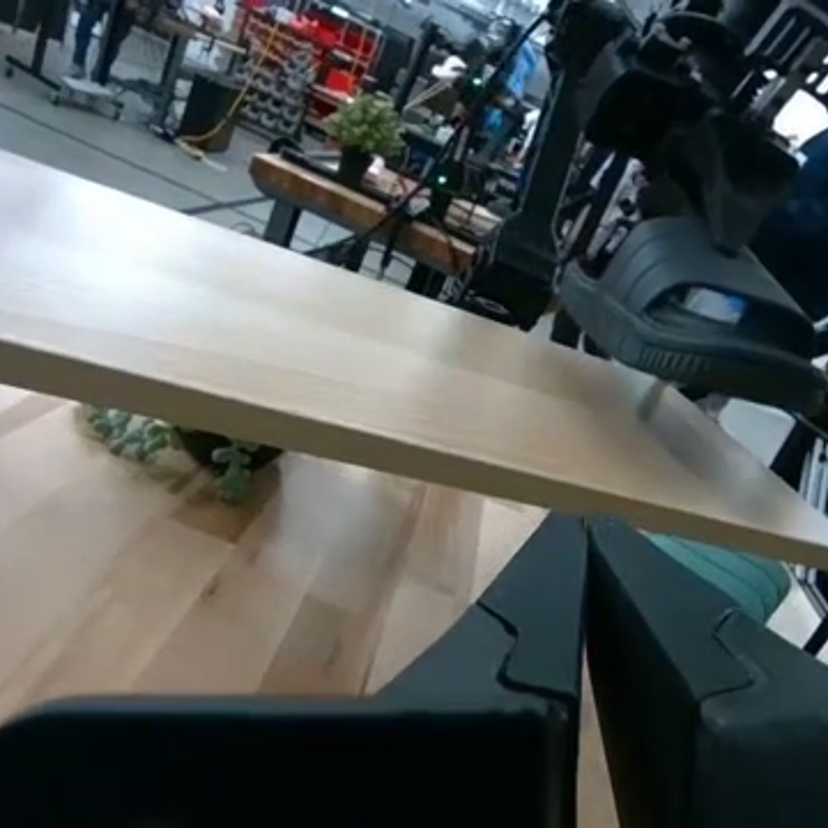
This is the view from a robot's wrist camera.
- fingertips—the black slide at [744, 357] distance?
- The gap is 27 centimetres.
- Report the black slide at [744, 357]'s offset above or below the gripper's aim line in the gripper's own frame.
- Go 4 centimetres down.
